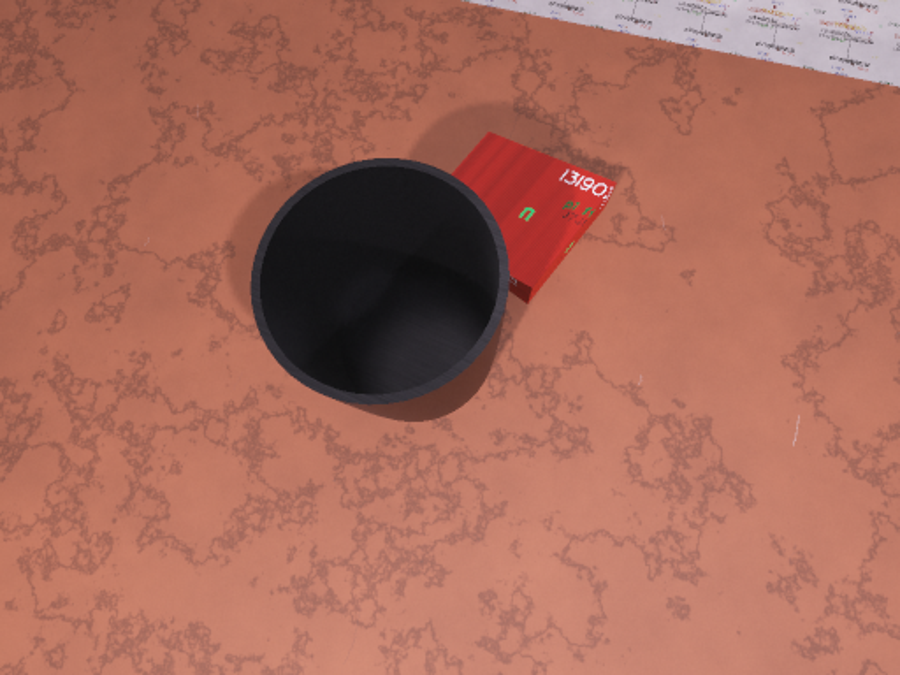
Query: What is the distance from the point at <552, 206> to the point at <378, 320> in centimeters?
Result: 12
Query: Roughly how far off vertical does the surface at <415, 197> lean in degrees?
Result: 0
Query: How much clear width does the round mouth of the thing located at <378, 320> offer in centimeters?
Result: 9
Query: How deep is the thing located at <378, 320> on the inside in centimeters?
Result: 11
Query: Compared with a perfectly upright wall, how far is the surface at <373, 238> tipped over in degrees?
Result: 1
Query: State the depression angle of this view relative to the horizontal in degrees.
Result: 76
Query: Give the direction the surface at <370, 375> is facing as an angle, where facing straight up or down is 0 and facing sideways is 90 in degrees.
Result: 0
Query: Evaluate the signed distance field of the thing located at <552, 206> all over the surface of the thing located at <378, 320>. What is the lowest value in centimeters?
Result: 1
